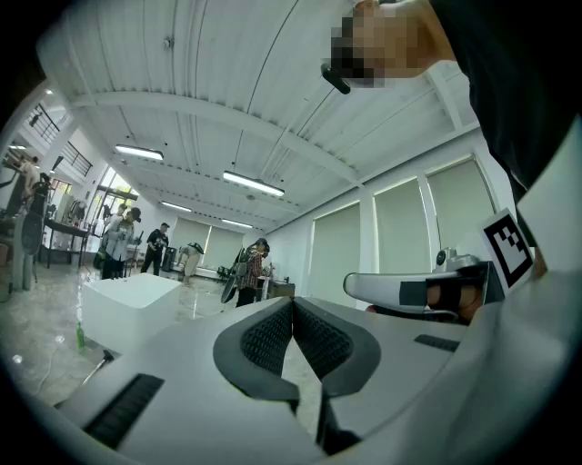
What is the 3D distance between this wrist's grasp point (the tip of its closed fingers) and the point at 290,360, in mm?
2066

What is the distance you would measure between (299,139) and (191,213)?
4.939 metres

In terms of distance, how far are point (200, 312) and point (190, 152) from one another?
3.107 m

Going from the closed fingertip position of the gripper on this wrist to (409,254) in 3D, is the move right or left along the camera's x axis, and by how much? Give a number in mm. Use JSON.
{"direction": "right", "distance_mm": 1645}

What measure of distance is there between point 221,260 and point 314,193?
439.7cm

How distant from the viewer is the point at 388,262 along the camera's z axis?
180.9cm

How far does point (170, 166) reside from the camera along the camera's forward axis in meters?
2.456

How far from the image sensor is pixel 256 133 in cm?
152.4

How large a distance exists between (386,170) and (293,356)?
3061mm

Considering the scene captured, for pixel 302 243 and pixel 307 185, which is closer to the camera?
pixel 307 185

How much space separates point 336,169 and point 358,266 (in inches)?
65.87

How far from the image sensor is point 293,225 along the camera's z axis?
4.464m

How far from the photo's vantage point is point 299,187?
299.1cm

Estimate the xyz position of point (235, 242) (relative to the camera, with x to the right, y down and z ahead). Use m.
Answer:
(-2.299, 0.414, 5.420)

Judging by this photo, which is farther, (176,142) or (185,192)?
(185,192)

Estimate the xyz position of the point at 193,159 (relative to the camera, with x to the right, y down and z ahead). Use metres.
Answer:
(-1.994, -1.486, 2.275)

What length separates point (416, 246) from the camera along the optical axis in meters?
1.508

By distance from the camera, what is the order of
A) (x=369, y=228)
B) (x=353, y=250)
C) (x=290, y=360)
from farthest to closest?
(x=353, y=250), (x=369, y=228), (x=290, y=360)

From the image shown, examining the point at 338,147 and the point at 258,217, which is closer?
the point at 338,147

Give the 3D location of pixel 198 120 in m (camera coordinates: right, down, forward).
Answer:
(-1.344, -1.631, 1.451)

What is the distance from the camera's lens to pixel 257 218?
526.3 cm

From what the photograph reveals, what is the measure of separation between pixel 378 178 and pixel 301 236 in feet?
8.045

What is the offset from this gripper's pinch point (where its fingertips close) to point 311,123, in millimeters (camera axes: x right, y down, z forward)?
(255, -1466, 1391)

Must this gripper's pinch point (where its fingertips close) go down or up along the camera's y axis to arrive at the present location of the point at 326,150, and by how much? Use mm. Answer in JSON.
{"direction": "up", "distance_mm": 1315}

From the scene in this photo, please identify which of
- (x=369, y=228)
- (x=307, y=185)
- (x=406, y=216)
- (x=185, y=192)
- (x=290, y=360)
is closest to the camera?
(x=290, y=360)

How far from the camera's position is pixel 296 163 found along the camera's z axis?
2.269 meters

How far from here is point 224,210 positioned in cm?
475.0
